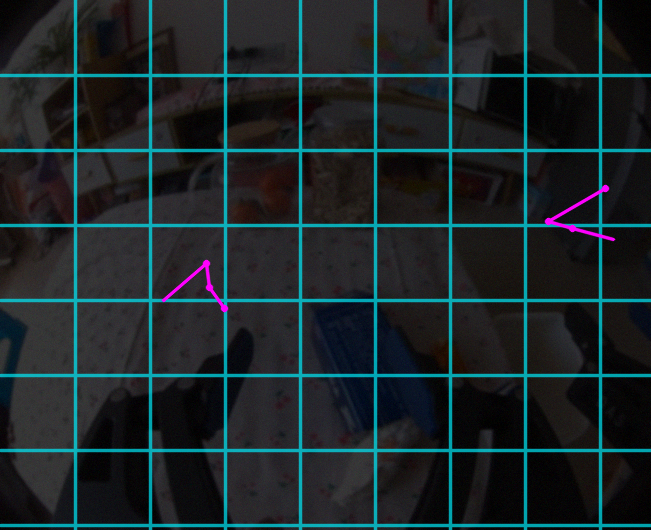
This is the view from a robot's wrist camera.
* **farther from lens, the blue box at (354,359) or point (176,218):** point (176,218)
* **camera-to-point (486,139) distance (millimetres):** 699
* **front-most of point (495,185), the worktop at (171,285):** worktop at (171,285)
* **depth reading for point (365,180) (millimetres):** 287
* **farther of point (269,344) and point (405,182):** point (405,182)
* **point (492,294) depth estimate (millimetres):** 640
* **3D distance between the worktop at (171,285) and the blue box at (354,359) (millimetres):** 236
